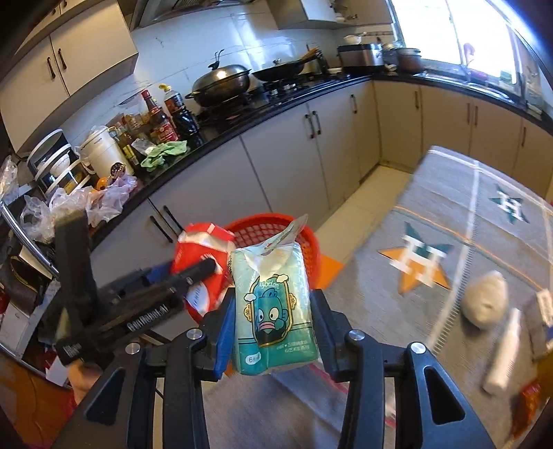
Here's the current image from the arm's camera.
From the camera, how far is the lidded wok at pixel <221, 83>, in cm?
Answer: 73.0 centimeters
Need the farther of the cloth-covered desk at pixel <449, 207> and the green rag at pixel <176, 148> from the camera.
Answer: the green rag
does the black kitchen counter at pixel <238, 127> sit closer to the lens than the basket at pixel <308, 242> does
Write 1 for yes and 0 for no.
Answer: 0
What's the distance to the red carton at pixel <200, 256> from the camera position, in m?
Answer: 0.210 meters
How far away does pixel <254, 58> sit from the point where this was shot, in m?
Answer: 1.035 meters
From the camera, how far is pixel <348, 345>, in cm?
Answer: 7.1 centimeters
